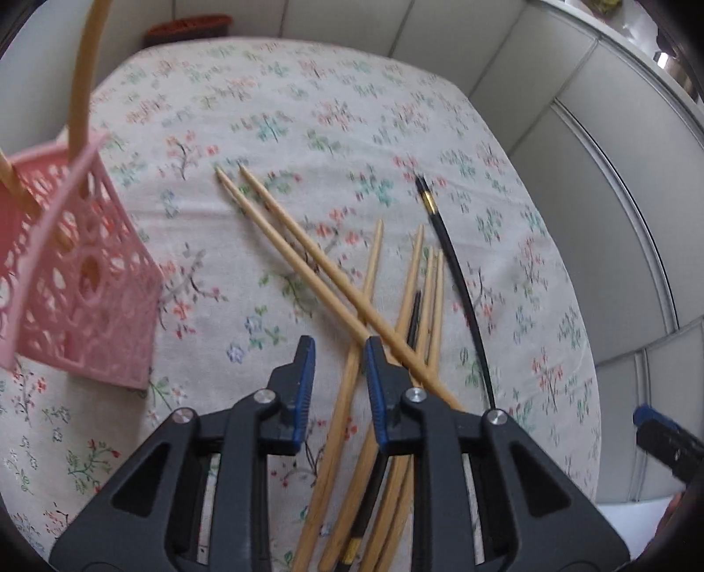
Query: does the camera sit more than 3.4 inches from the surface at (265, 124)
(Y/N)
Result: Y
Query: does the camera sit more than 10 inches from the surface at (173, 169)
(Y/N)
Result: N
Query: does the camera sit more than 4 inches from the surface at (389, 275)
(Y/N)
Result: Y
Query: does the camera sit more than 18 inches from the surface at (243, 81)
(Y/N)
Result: N
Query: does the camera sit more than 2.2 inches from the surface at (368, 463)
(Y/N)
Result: Y
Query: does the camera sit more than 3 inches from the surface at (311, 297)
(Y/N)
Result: Y
